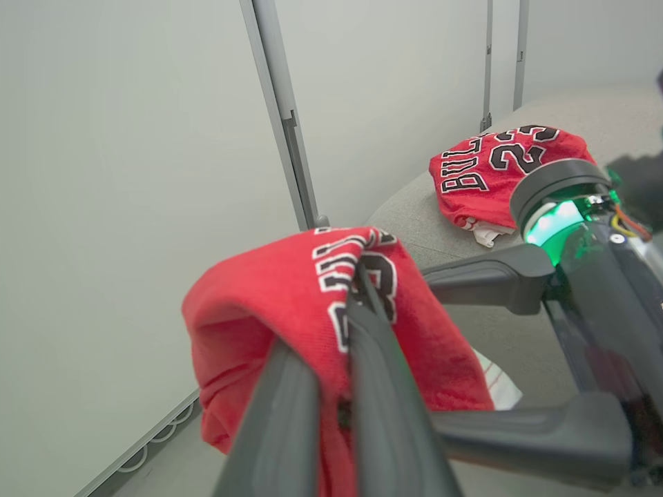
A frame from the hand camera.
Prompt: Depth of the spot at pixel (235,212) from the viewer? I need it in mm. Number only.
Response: 657

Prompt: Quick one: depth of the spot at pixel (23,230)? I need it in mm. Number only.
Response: 429

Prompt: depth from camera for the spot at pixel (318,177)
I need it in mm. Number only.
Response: 807

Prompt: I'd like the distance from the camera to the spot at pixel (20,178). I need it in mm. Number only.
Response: 414

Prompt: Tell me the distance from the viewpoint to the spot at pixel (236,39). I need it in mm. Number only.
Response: 575

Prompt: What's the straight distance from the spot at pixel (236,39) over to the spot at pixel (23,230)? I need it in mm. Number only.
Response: 435

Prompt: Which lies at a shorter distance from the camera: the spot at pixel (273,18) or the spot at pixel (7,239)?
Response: spot at pixel (7,239)

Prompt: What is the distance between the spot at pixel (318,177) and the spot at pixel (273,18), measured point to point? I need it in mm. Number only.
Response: 332

